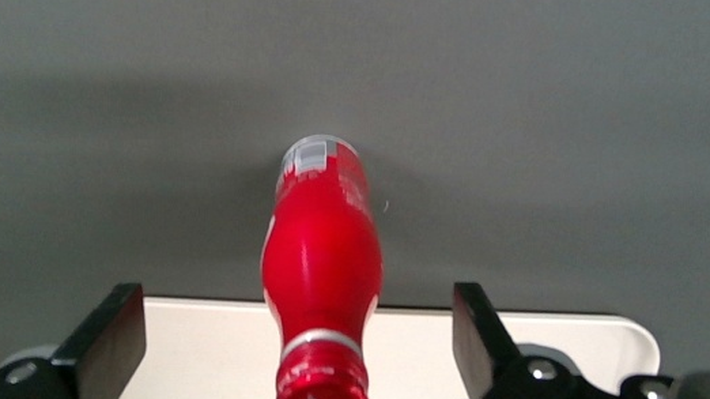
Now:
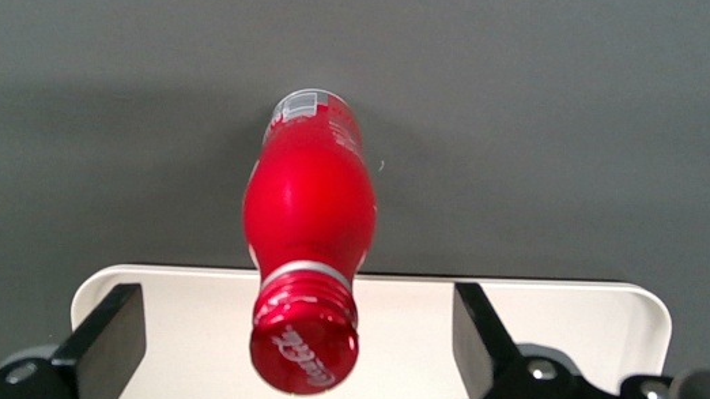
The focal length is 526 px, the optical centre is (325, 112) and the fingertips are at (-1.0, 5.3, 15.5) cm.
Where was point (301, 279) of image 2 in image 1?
[319, 350]
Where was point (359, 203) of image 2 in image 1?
[368, 266]
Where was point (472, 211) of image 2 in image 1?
[471, 248]
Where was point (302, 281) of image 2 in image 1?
[320, 352]
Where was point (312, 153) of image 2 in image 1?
[324, 214]
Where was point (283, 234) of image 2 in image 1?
[301, 302]
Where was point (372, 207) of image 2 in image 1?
[379, 266]
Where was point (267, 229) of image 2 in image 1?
[285, 294]
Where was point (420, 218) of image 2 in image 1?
[423, 255]
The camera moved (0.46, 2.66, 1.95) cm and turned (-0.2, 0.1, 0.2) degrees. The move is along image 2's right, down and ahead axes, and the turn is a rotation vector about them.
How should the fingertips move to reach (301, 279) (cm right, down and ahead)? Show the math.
In image 1: (319, 350)
Lens distortion: small
With the camera's turn undone = (319, 350) rotated by (0.2, -0.1, -0.2) degrees = (319, 348)
Parallax in y = 348 - 279 = 69 px
Pixels from centre = 348 - 112 = 236 px
Depth = (focal length * move down - pixels from centre * move ahead) / parallax = (526 * 2.66 - 236 * 1.95) / 69 = (1399.16 - 460.2) / 69 = 938.96 / 69 = 13.6 cm
Right of the camera = (x - centre x) * depth / focal length = (301 - 325) * 13.6 / 526 = -0.6 cm
Down from the camera = (y - centre y) * depth / focal length = (279 - 112) * 13.6 / 526 = 4.3 cm
From the fingertips = (right, down, depth) - fingertips = (-0.6, 4.3, 13.6) - (-1.0, 5.3, 15.5) = (0.4, -1.0, -1.9) cm
Between the fingers? maybe
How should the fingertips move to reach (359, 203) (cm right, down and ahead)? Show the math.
In image 1: (368, 266)
Lens distortion: small
With the camera's turn undone = (368, 266) rotated by (0.2, -0.1, -0.2) degrees = (368, 264)
Parallax in y = 264 - 203 = 61 px
Pixels from centre = 264 - 112 = 152 px
Depth = (focal length * move down - pixels from centre * move ahead) / parallax = (526 * 2.66 - 152 * 1.95) / 61 = (1399.16 - 296.4) / 61 = 1102.76 / 61 = 18.1 cm
Right of the camera = (x - centre x) * depth / focal length = (359 - 325) * 18.1 / 526 = 1.2 cm
Down from the camera = (y - centre y) * depth / focal length = (203 - 112) * 18.1 / 526 = 3.1 cm
From the fingertips = (right, down, depth) - fingertips = (1.2, 3.1, 18.1) - (-1.0, 5.3, 15.5) = (2.2, -2.2, 2.6) cm
Between the fingers? no
